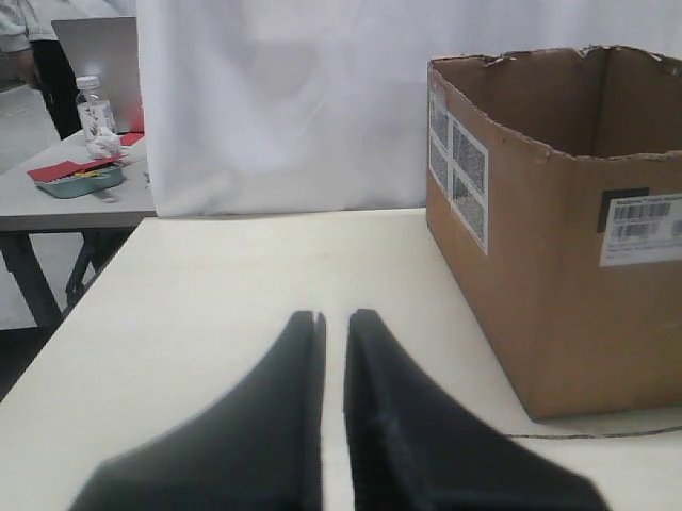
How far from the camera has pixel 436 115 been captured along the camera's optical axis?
522 mm

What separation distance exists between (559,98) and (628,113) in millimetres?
67

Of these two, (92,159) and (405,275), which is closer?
(405,275)

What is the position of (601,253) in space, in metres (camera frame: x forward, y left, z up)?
(0.292, -0.145, -0.012)

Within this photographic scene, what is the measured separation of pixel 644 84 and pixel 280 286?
1.307 feet

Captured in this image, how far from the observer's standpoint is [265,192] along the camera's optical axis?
692 mm

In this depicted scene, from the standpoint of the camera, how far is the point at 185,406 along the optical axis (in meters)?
0.404

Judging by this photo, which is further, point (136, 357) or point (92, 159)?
point (92, 159)

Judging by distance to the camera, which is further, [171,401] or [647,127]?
[647,127]

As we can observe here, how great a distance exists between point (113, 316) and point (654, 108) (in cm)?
54.5

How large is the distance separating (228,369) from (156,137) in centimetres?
35.1

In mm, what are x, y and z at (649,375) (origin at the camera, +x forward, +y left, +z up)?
(340, -199, -92)

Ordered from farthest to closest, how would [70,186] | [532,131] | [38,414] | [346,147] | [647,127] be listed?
[70,186], [346,147], [532,131], [647,127], [38,414]

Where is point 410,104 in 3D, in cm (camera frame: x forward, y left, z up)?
(63.8, -8.7, 15.5)

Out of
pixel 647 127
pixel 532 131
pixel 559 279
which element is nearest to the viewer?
pixel 559 279

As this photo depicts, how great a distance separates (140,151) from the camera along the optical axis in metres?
1.114

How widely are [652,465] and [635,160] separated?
0.191 meters

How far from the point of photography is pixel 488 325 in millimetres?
429

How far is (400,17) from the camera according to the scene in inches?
23.34

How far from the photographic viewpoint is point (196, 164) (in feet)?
2.230

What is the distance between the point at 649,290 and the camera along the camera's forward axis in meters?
0.304

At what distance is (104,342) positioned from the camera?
0.485 metres

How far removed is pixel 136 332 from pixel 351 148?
334 mm
